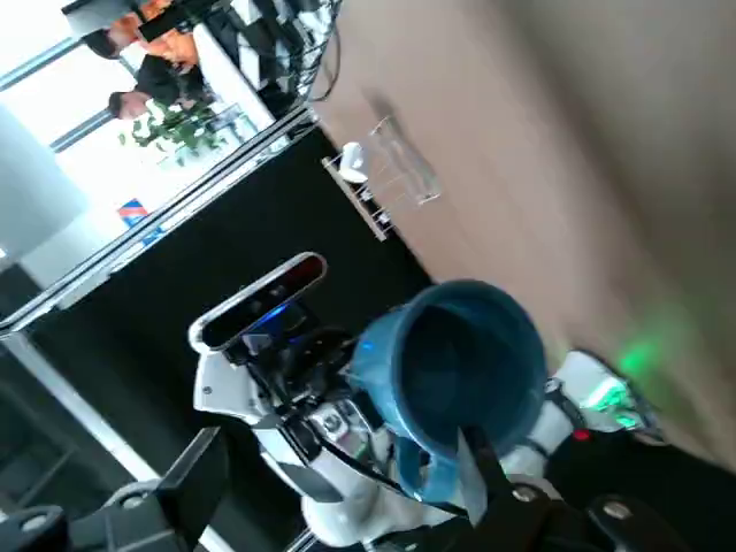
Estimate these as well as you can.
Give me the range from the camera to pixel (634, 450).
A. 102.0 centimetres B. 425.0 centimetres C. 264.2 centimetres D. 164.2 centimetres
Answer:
A
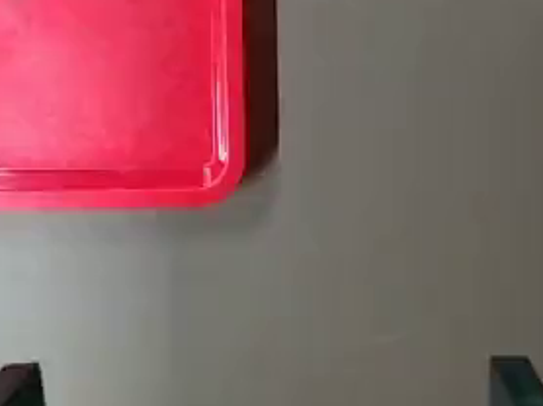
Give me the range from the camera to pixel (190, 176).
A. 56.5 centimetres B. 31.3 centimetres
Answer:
A
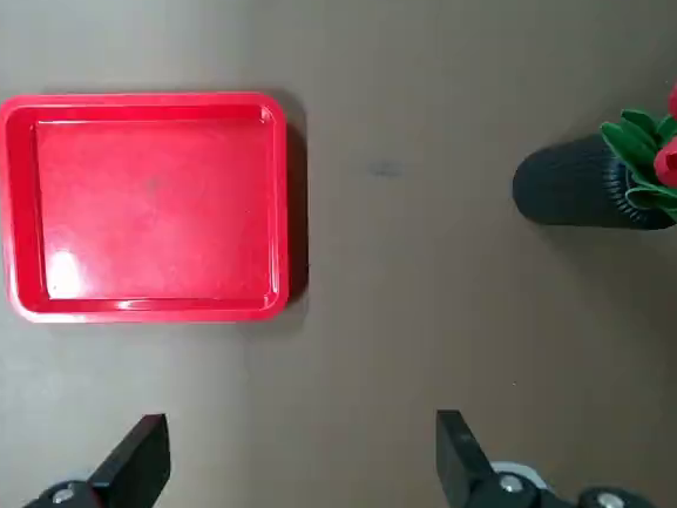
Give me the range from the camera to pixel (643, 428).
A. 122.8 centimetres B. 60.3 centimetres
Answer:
B
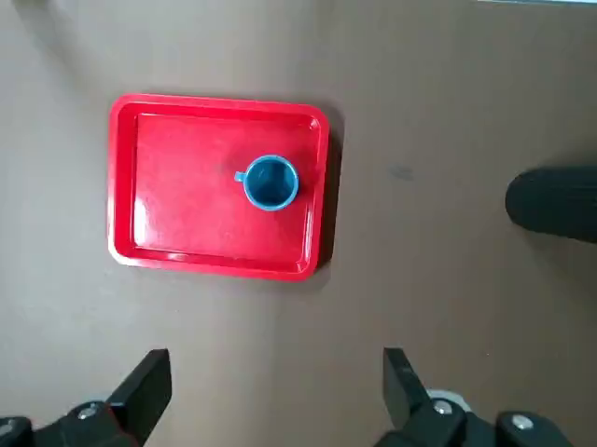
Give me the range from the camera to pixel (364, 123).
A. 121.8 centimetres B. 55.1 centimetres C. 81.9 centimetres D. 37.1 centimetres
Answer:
B
